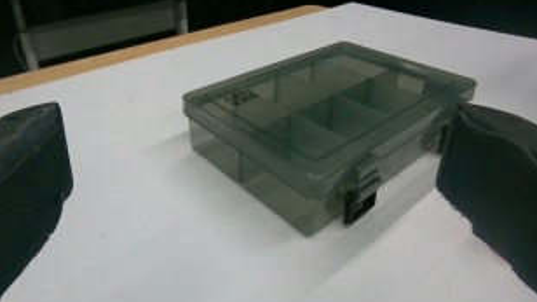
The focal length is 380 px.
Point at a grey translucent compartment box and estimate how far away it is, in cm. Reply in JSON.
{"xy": [337, 145], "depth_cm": 23.1}
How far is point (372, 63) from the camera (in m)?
0.354
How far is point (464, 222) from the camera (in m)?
0.235
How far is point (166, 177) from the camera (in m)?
0.278
